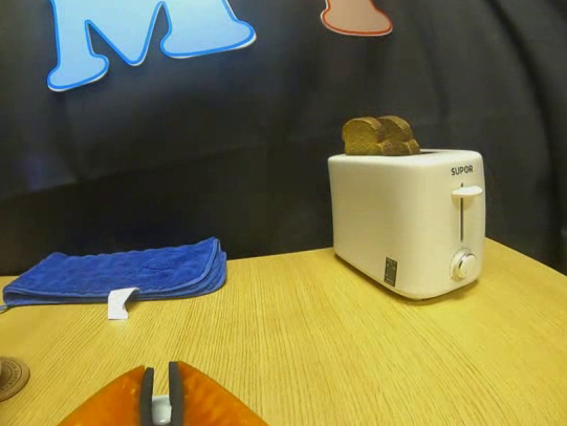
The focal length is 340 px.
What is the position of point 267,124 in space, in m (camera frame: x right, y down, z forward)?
(-0.017, -0.150, 0.490)

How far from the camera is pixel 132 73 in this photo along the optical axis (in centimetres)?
43.2

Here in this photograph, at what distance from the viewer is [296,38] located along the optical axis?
490 mm

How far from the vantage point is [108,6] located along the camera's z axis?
0.41m

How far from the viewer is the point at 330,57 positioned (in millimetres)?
510

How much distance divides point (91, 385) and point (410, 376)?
0.23m

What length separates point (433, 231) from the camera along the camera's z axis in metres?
0.28

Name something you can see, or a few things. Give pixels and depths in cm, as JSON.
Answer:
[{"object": "toaster", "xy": [406, 218], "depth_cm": 29.1}, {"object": "cloth", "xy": [116, 272], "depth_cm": 39.4}, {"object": "coaster", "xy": [0, 385], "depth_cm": 15.1}]

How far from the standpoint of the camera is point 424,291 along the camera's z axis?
11.30 inches

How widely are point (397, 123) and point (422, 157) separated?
0.10 metres

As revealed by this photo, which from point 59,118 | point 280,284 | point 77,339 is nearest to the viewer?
point 77,339

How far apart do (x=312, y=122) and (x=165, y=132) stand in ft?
0.75

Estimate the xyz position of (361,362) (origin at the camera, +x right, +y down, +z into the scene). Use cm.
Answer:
(6.5, 11.5, 21.5)

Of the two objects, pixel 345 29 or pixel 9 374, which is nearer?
pixel 9 374

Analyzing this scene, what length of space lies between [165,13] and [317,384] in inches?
22.90

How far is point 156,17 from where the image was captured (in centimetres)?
42.9

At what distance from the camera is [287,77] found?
0.49 metres
